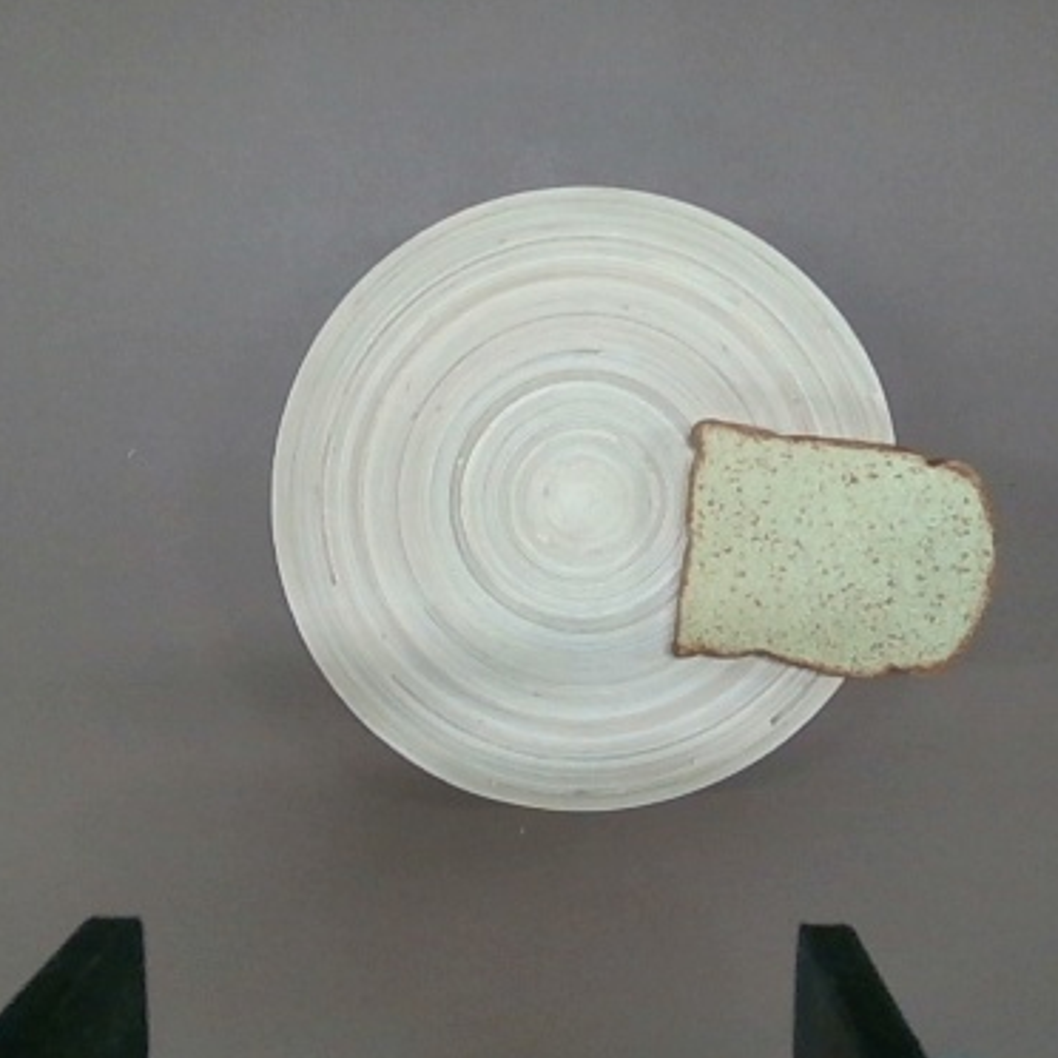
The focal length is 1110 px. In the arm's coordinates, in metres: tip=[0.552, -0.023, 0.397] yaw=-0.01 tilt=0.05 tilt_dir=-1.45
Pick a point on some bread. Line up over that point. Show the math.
Bread: at (837, 558)
Spot straight below the gripper: (521, 545)
Error right in the picture ≈ 0.148 m
Error up in the picture ≈ -0.003 m
Picture right, in the arm's axes = (cos(yaw), sin(yaw)) = (cos(-0.01), sin(-0.01)) = (1.000, -0.010)
Picture up, in the arm's axes = (-sin(yaw), cos(yaw)) = (0.010, 1.000)
Move = error right × picture right + error up × picture up = 0.148 × (1.000, -0.010) + (-0.003) × (0.010, 1.000) = (0.148, -0.004) m
Goal = tip + move = (0.552, -0.023) + (0.148, -0.004) = (0.700, -0.027) m
Distance to move = √(0.148² + (-0.004)²) = 0.148 m
Lined up before the move (within 0.02 m)? 0.148 ≥ 0.02, so no
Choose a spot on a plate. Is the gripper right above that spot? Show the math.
Plate: at (496, 402)
Spot straight below the gripper: (521, 545)
Error right in the picture ≈ -0.011 m
Error up in the picture ≈ 0.071 m
Picture right, in the arm's axes = (cos(yaw), sin(yaw)) = (cos(-0.01), sin(-0.01)) = (1.000, -0.010)
Picture up, in the arm's axes = (-sin(yaw), cos(yaw)) = (0.010, 1.000)
Move = error right × picture right + error up × picture up = -0.011 × (1.000, -0.010) + 0.071 × (0.010, 1.000) = (-0.010, 0.071) m
Goal = tip + move = (0.552, -0.023) + (-0.010, 0.071) = (0.542, 0.048) m
Distance to move = √((-0.010)² + 0.071²) = 0.072 m
Lined up (within 0.02 m)? 0.072 ≥ 0.02, so no
